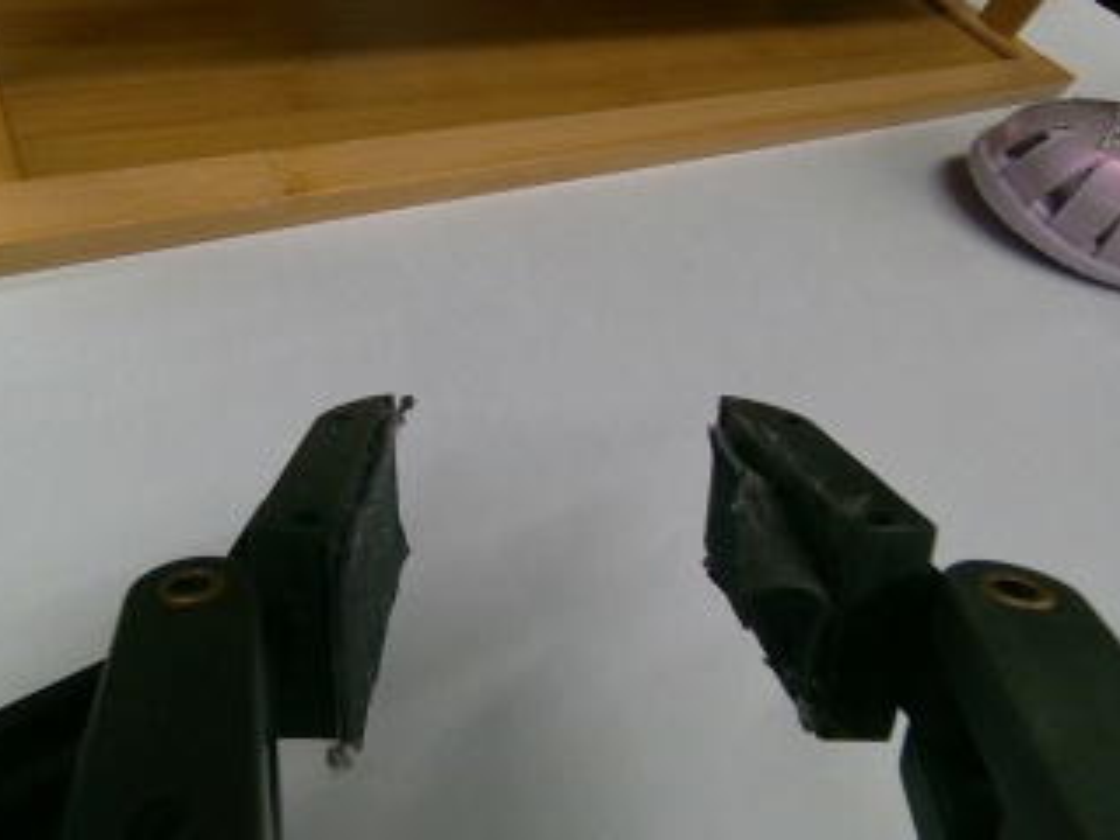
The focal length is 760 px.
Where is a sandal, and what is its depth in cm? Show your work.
Position in the image: (1118, 194)
Opposite edges: (1096, 282), (1114, 101)
Apparent size = √((1114 - 1096)² + (282 - 101)²) = 182 px
Actual size ≈ 6.2 cm
Distance = focal length · actual size / apparent size = 760 · 6.2 / 182 = 25.9 cm
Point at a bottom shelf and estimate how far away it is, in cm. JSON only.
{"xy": [453, 106], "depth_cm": 24.2}
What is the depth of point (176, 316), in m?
0.177
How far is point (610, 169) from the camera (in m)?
0.247
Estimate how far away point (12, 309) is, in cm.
16.8
